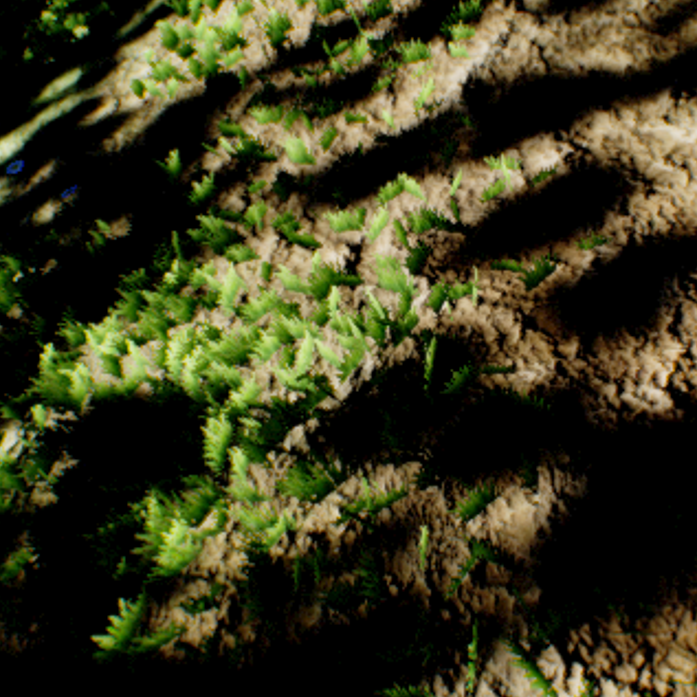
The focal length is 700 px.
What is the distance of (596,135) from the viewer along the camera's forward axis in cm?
182

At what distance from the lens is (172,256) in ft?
7.55

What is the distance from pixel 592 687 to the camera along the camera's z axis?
1170 millimetres

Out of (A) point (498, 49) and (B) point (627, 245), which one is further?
(A) point (498, 49)

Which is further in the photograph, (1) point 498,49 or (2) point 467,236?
(1) point 498,49

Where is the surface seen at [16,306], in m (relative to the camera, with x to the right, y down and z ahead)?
(-1.11, -0.16, 2.55)

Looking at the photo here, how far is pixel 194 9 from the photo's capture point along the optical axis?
3.19 meters

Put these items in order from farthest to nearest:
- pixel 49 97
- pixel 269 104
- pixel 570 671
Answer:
pixel 49 97
pixel 269 104
pixel 570 671

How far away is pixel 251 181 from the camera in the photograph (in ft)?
7.84

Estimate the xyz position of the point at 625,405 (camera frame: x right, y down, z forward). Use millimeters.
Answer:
(574, 114, 1396)

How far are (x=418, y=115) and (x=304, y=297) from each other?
73 cm

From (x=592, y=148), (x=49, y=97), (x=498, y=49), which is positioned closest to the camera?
(x=592, y=148)

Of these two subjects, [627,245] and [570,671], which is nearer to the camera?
[570,671]

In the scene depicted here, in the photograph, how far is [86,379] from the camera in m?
2.09

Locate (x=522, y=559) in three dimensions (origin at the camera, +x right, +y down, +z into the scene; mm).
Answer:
(316, 371, 1250)

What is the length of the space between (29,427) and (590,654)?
1.60 metres

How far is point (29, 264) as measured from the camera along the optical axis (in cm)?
261

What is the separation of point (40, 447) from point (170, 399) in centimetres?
40

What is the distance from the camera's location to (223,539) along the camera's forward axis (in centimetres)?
166

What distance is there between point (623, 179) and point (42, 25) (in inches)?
131

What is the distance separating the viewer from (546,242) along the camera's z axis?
1.71m

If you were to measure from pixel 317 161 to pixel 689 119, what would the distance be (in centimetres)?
115

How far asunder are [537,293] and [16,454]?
59.4 inches
